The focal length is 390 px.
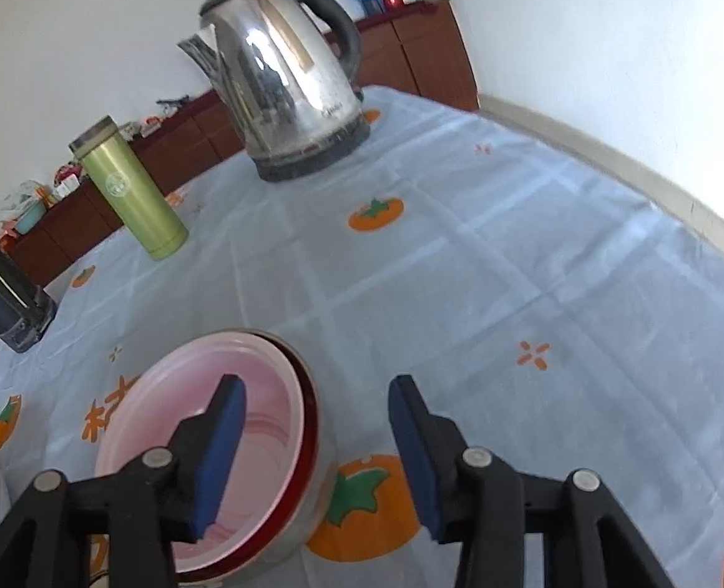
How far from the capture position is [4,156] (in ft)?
5.355

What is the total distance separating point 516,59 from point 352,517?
6.896 ft

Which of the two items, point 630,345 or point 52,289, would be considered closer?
point 630,345

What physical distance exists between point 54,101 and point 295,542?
274.6 cm

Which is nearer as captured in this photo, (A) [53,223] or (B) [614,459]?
(B) [614,459]

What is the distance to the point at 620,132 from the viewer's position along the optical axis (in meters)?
1.245

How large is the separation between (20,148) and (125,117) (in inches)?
33.48

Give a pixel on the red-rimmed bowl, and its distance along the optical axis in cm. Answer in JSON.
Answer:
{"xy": [309, 424], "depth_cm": 13.0}

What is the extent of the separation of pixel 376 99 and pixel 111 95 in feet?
7.133

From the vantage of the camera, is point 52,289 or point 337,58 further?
point 52,289

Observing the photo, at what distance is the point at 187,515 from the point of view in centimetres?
5.9

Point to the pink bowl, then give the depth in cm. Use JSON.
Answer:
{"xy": [162, 417], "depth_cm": 17.5}

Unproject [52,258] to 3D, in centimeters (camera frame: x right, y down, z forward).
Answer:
(-196.6, -22.5, 185.5)

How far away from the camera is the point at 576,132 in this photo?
1.500 metres

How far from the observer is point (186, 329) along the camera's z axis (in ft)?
0.987

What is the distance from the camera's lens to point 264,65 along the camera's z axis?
0.359 metres

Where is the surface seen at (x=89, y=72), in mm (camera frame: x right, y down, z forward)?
(-1622, -1381, 1611)

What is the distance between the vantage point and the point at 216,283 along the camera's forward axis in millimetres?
333

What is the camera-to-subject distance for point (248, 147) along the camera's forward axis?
1.461 ft
